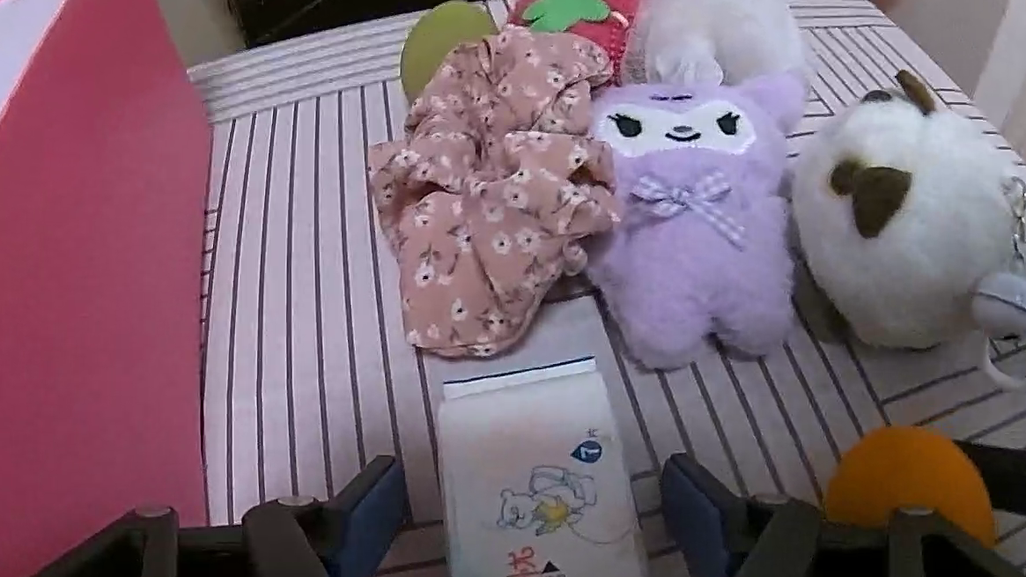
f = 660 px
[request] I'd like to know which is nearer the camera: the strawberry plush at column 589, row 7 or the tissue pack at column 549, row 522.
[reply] The tissue pack.
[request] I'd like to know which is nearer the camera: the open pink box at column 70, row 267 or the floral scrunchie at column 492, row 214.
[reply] The open pink box.
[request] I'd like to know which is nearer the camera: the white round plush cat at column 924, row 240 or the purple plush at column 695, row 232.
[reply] The white round plush cat.
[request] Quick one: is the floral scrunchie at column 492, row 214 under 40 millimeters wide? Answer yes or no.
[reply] No.
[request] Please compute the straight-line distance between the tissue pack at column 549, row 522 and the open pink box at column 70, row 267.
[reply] Roughly 0.118 meters.
